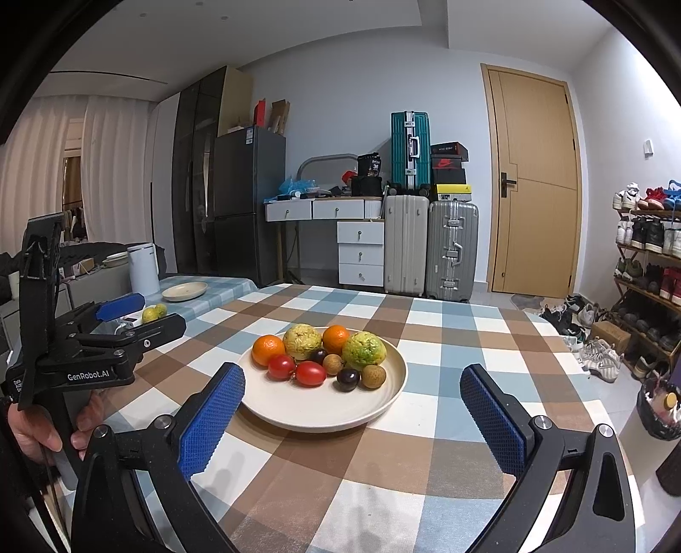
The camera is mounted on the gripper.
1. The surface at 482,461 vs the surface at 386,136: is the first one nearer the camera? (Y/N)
Y
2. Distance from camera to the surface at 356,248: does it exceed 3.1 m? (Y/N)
N
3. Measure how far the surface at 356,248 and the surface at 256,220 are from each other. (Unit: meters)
roughly 0.96 m
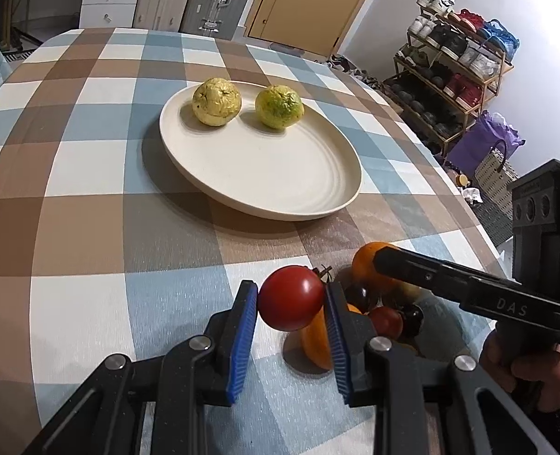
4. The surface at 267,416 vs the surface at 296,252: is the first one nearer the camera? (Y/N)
Y
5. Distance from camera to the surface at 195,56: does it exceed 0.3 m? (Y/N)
Y
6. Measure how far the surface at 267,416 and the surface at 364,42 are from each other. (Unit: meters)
roughly 3.25 m
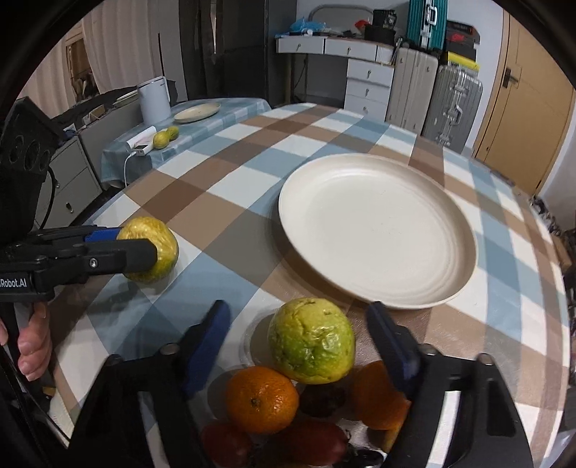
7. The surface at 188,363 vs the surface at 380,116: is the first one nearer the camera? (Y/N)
Y
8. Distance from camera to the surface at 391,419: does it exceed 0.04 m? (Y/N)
Y
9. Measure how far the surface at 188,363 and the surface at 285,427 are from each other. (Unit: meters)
roughly 0.07 m
